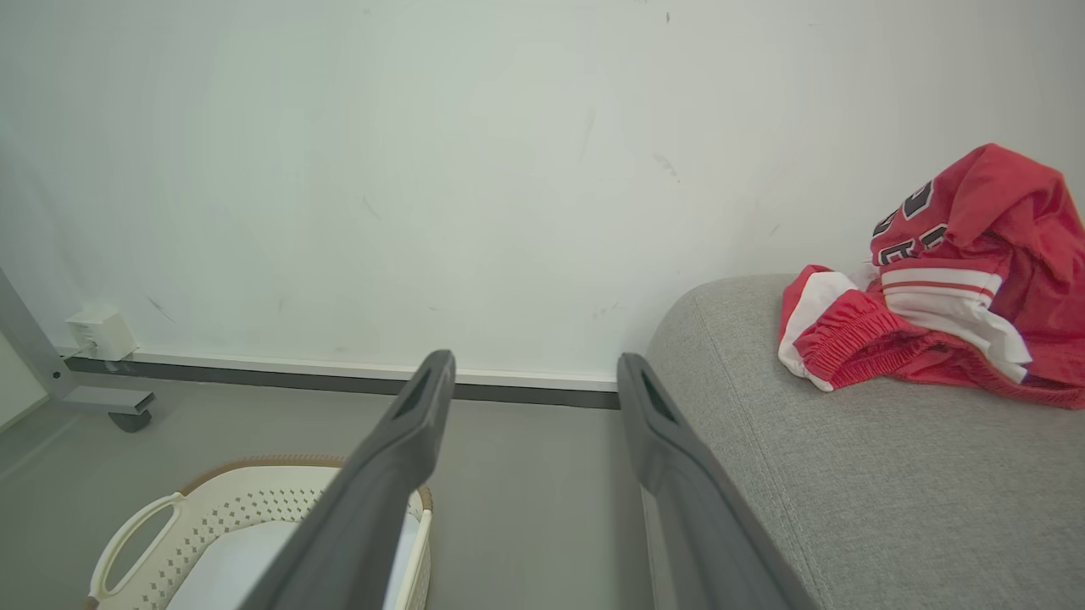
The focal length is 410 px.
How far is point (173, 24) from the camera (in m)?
0.50
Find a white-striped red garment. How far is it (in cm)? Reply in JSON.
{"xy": [840, 339], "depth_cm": 26.6}
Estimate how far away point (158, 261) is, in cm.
69.3
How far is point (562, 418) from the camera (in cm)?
75.2
